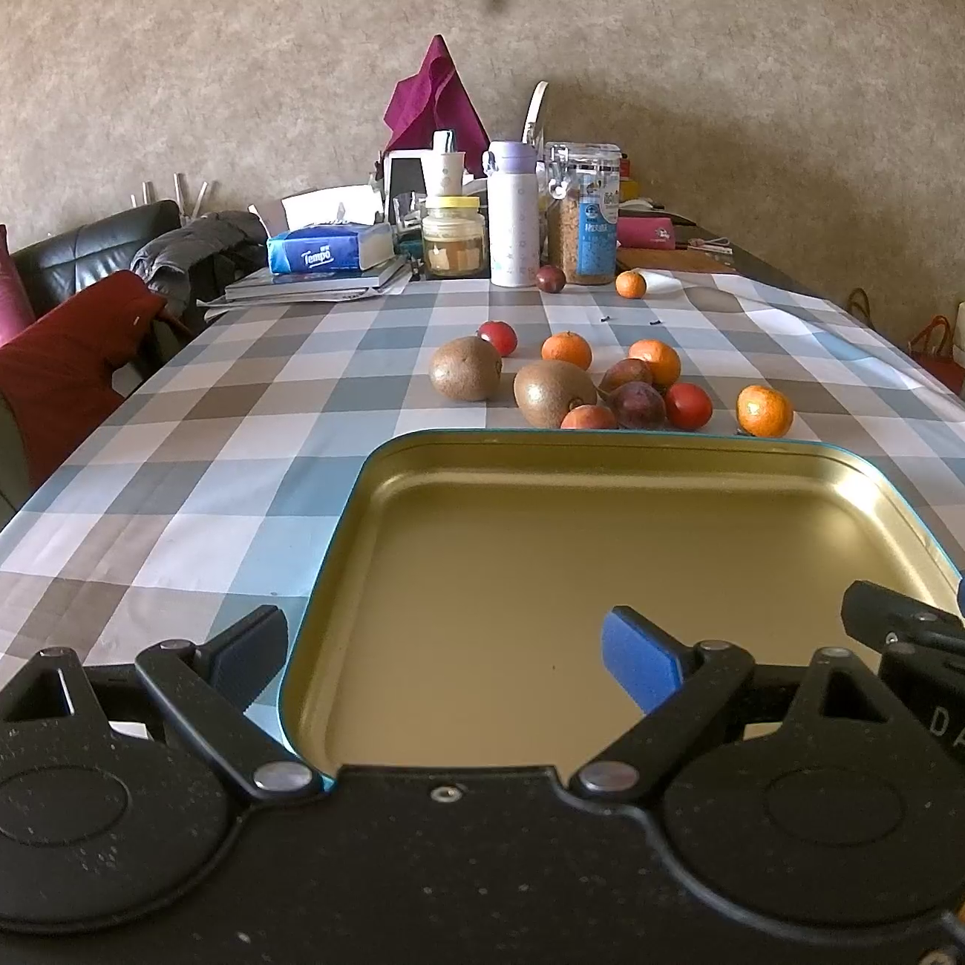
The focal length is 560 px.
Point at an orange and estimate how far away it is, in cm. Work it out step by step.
Pixel: (565, 347)
Opposite edges: (545, 342), (591, 354)
Size in pixels = √((591 - 545)² + (354 - 342)²) = 48 px
Actual size ≈ 4.1 cm
Distance from the camera = focal length · actual size / size in pixels = 560 · 4.1 / 48 = 47.8 cm
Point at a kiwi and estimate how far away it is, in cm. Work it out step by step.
Pixel: (466, 367)
Opposite edges: (429, 368), (501, 368)
Size in pixels = 501 - 429 = 72 px
Actual size ≈ 5.4 cm
Distance from the camera = focal length · actual size / size in pixels = 560 · 5.4 / 72 = 42.0 cm
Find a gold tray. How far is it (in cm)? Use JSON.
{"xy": [479, 561], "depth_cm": 27.8}
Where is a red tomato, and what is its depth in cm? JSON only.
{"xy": [689, 407], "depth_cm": 36.1}
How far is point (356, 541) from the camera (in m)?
0.281
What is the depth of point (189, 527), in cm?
31.7
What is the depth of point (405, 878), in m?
0.045
